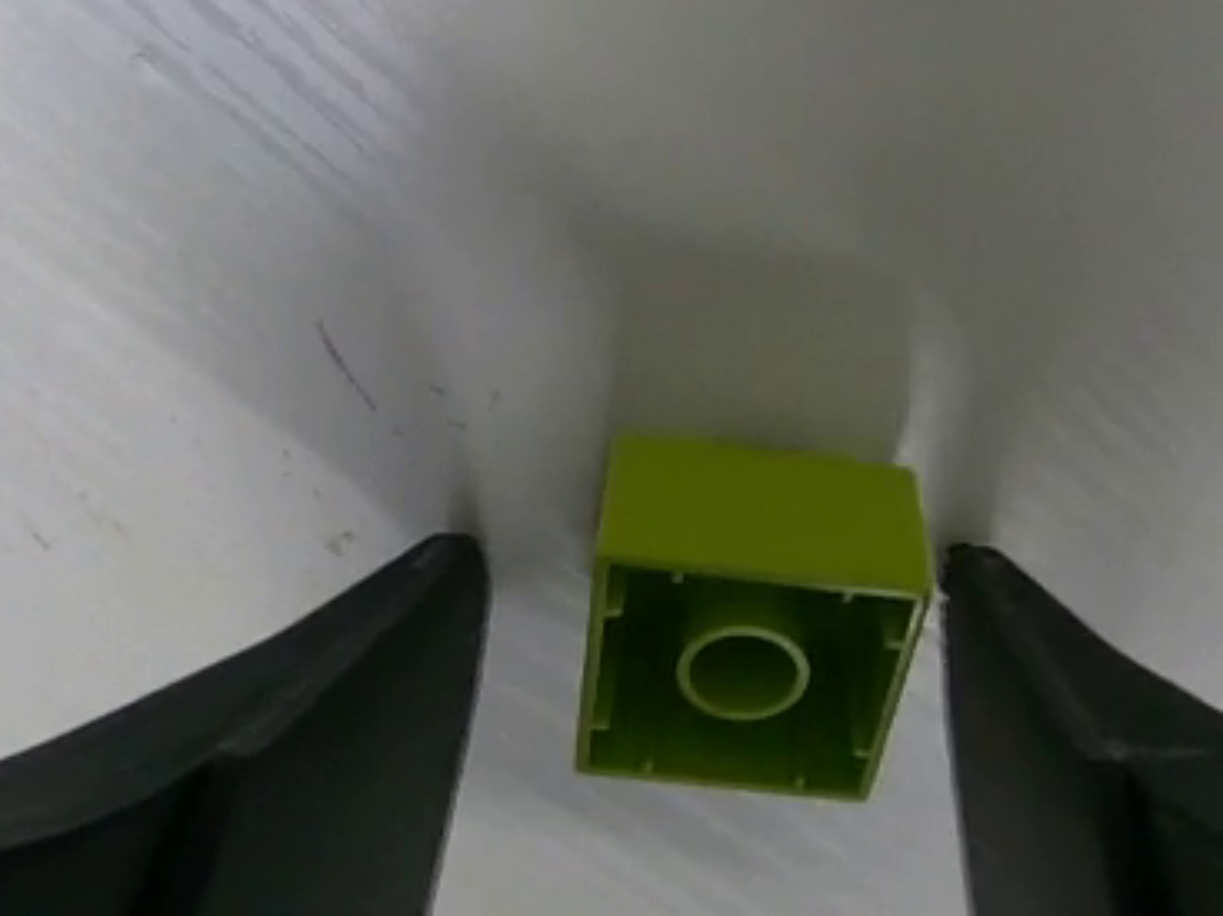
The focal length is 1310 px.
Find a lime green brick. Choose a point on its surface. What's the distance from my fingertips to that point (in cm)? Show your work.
Where the fingertips would meet: at (696, 568), depth ≈ 14.9 cm
Lime green brick: at (761, 577), depth ≈ 12.4 cm
Forward = object depth - fingertip depth = 12.4 - 14.9 = -2.5 cm
Right of the fingertips ≈ 0.7 cm
Down from the fingertips ≈ -0.2 cm
Straight-line distance = √(forward² + right² + down²) = √((-2.5)² + 0.7² + (-0.2)²) = 2.6 cm
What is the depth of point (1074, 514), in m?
0.147
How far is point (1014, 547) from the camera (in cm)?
14.9
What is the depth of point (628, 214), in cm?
12.6
